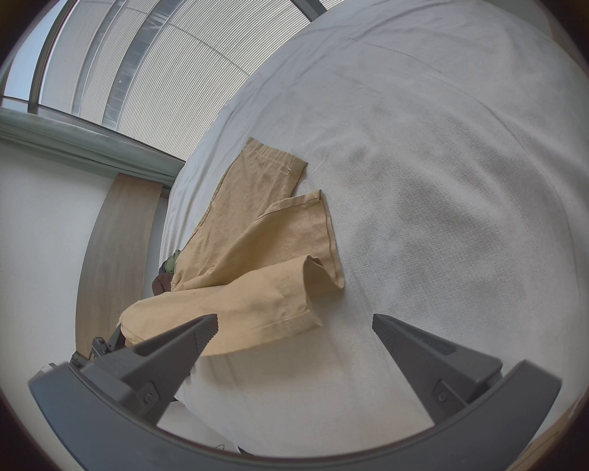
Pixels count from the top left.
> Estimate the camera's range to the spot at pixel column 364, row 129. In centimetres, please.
17.2
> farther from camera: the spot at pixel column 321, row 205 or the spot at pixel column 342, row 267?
spot at pixel column 321, row 205
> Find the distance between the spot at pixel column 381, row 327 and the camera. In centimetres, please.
8.1
